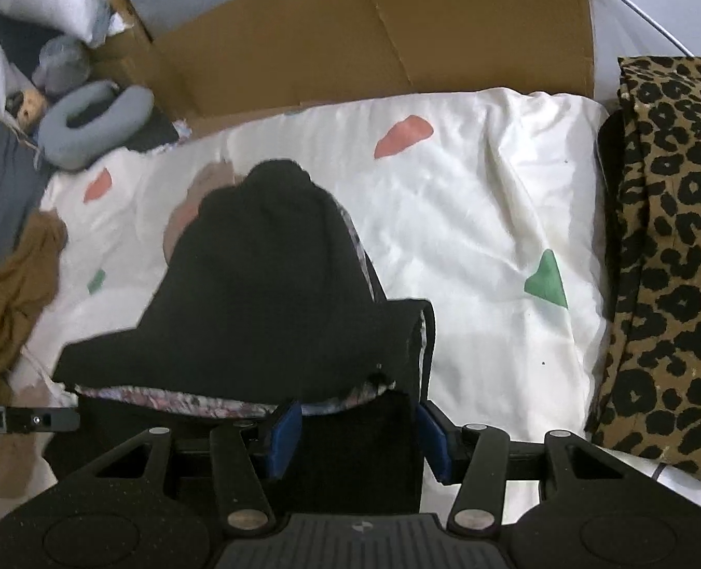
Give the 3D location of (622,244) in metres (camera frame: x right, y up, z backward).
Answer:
(0.162, 0.028, -0.188)

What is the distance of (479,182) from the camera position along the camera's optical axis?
0.313m

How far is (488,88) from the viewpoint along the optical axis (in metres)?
0.410

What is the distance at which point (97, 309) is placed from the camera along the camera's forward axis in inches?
16.88

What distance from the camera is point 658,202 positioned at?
0.167 m

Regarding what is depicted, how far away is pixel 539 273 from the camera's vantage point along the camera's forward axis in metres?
0.229

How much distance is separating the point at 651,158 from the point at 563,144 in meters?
0.116

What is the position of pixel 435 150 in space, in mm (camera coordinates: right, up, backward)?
(83, 135, -363)

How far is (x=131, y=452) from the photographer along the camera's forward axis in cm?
7.0

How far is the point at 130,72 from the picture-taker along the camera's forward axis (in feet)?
2.213

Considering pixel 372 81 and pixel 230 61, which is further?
pixel 230 61

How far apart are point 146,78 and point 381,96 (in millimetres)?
574

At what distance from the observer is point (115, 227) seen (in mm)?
542

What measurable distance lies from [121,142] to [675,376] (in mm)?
886

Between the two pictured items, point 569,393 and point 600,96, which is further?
point 600,96

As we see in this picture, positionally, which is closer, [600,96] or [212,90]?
[600,96]

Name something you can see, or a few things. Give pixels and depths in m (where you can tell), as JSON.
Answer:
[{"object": "spotted leopard cloth", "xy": [689, 275], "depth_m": 0.157}, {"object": "brown garment", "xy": [10, 296]}]

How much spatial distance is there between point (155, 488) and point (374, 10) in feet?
1.668
